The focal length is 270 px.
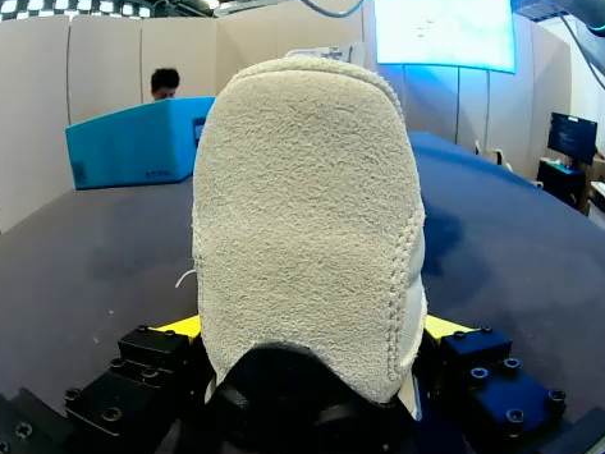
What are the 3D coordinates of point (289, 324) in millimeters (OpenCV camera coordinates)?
(-3, 24, 64)

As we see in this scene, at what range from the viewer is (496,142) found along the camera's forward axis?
5.778ft

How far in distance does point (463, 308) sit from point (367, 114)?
0.143 meters

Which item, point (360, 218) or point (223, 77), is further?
point (223, 77)

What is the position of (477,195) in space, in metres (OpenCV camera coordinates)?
(0.245, -0.042, 0.320)

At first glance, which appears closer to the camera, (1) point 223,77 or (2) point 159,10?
(1) point 223,77

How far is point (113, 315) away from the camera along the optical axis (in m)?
0.145

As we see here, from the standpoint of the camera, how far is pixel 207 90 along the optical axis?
2.381m

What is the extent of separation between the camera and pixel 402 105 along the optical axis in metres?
1.940

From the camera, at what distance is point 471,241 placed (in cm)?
21.6

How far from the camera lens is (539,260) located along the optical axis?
6.83 inches

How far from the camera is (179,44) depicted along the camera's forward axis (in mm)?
1969

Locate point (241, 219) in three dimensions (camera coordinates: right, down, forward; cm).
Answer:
(-1.5, -0.2, 6.6)

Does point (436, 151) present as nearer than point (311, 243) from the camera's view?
No

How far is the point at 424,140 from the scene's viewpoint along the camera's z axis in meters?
0.735

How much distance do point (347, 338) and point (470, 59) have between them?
1989mm

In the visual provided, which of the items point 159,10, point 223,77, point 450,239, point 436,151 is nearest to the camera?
point 450,239

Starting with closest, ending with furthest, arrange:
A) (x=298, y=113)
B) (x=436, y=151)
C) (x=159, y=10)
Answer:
(x=298, y=113) → (x=436, y=151) → (x=159, y=10)

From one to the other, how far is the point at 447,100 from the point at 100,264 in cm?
233.1

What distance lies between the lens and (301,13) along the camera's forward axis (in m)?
1.847

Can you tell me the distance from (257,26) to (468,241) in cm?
267.7

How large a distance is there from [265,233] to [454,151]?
0.699m

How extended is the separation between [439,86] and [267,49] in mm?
1555
